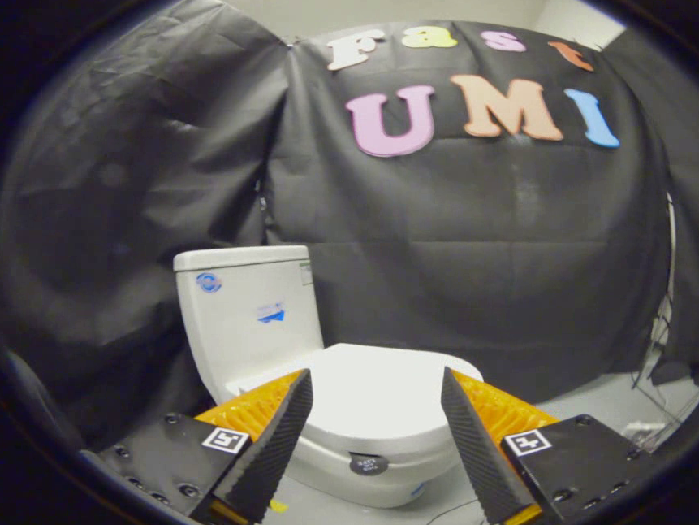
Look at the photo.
the point at (529, 162) camera range: 25.1 inches.
the point at (590, 222)-the point at (225, 424) closer to camera: The point at (225, 424).
the point at (274, 293) range from camera: 24.6 inches.
camera range to the point at (336, 292): 35.3 inches.
